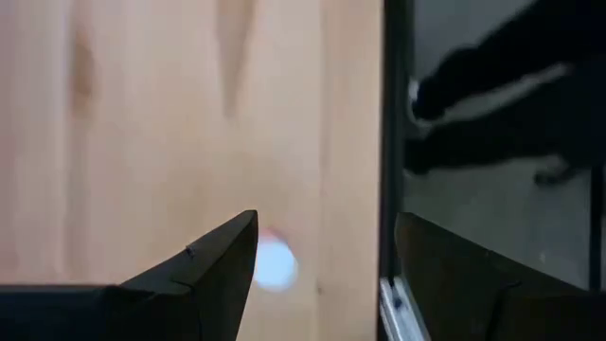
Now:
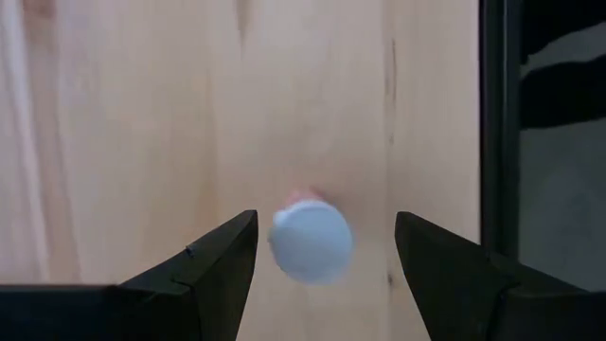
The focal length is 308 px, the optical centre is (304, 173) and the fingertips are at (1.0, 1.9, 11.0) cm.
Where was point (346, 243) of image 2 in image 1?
[292, 263]
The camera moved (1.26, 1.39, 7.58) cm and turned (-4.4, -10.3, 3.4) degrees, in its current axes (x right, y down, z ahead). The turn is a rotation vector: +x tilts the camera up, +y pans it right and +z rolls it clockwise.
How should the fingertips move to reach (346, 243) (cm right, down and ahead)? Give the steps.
Match in image 1: (292, 263)
Lens distortion: small
Corrected for the turn = (292, 263) rotated by (4.4, 10.3, -3.4) degrees = (352, 238)
Parallax in x = 352 − 346 = 6 px, too small to triangulate
Depth ≈ 10.0 cm
Right of the camera = (x − centre x) × depth ÷ focal length = (346 − 304) × 10.0 ÷ 308 = 1.4 cm
Down from the camera = (y − centre y) × depth ÷ focal length = (243 − 173) × 10.0 ÷ 308 = 2.3 cm
From the fingertips = (right, down, depth) − fingertips = (1.4, 2.3, 10.0) − (1.0, 1.9, 11.0) = (0.4, 0.4, -1.0) cm
Between the fingers? yes
